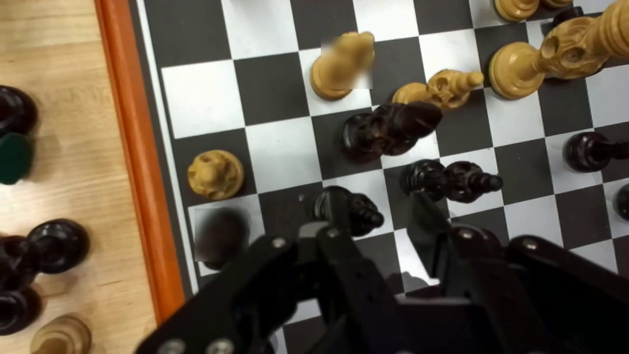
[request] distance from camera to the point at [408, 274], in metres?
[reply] 0.225 metres
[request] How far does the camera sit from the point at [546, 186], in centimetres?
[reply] 24.4 centimetres
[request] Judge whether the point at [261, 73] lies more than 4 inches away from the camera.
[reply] yes
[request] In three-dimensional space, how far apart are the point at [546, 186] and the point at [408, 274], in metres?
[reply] 0.114 metres
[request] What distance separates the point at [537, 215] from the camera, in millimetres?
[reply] 243 millimetres
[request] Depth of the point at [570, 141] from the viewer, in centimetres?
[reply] 24.6 centimetres
